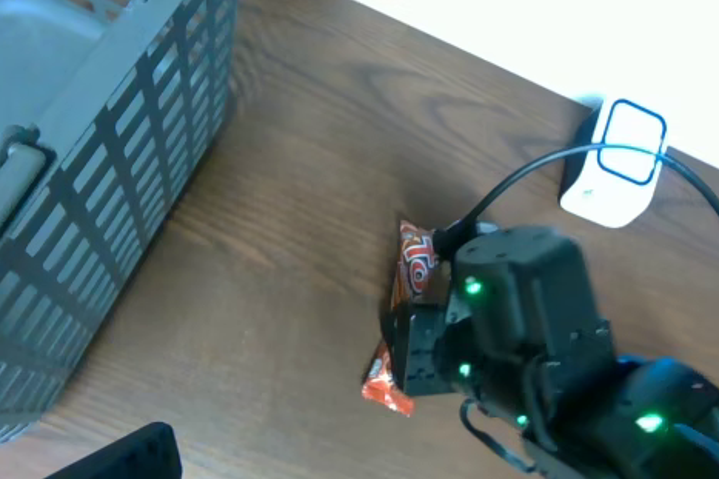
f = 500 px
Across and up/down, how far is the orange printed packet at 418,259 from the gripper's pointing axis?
0.5 centimetres right and 12.3 centimetres down.

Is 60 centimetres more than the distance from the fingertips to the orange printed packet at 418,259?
Yes.

